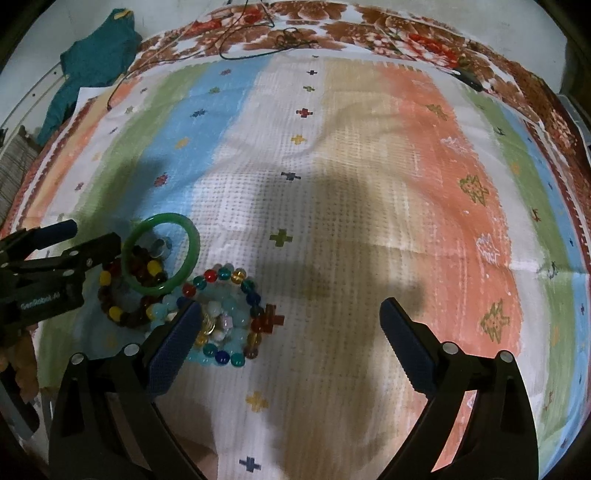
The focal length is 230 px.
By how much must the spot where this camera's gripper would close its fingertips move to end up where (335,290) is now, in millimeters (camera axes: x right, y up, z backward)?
(26, 3, -19)

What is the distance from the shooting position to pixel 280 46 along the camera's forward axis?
0.35 meters

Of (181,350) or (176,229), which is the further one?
(176,229)

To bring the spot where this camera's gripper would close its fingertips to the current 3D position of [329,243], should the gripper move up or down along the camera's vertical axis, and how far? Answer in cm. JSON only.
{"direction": "up", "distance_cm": 3.5}

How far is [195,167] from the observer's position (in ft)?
0.67

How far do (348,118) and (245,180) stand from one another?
13.8 cm

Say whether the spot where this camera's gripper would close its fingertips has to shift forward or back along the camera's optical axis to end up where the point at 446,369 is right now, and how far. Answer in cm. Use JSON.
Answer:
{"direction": "back", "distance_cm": 7.3}

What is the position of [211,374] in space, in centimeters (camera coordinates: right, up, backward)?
(-5.8, -9.2, -12.9)

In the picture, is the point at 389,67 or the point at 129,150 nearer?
the point at 129,150

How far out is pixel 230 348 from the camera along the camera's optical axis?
5.31 inches

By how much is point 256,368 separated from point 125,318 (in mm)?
111

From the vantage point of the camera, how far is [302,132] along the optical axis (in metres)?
0.22

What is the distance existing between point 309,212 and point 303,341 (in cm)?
9.3

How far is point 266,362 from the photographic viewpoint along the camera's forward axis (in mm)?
132

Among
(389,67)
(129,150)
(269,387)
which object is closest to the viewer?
(269,387)

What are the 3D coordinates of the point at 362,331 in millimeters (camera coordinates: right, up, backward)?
(44, -59, -136)

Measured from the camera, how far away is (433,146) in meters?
0.20

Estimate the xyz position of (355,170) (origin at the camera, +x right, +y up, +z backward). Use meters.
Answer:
(0.052, 0.062, -0.188)

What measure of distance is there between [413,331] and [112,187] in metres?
0.32

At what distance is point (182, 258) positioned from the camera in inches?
6.49

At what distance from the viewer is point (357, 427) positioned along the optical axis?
0.356ft

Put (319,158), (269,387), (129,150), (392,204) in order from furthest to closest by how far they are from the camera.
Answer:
(129,150)
(319,158)
(392,204)
(269,387)

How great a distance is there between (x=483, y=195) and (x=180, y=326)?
0.921 ft

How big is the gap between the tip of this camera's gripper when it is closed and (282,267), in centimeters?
3.5

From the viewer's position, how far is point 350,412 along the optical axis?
0.11 m

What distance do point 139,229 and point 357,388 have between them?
216 mm

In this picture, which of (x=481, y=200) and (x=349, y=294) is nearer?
(x=349, y=294)
